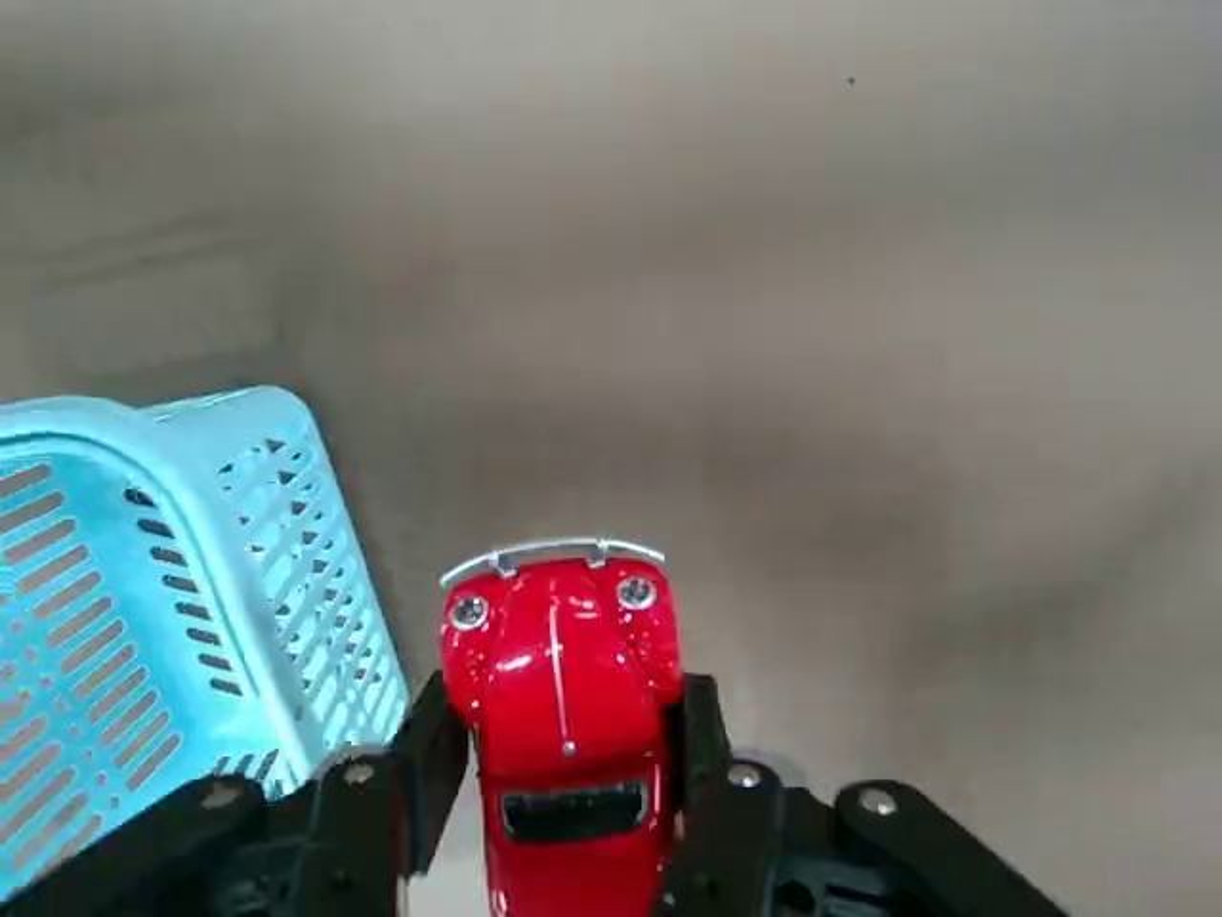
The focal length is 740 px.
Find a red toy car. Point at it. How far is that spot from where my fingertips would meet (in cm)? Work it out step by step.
Where the fingertips would meet: at (575, 709), depth ≈ 15.6 cm
Red toy car: at (562, 669), depth ≈ 12.7 cm
Forward = object depth - fingertip depth = 12.7 - 15.6 = -2.9 cm
Right of the fingertips ≈ -0.1 cm
Down from the fingertips ≈ -1.6 cm
Total distance = √(forward² + right² + down²) = √((-2.9)² + (-0.1)² + (-1.6)²) = 3.3 cm
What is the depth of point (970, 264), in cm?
41.7
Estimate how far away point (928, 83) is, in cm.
38.7
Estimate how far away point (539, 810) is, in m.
0.125
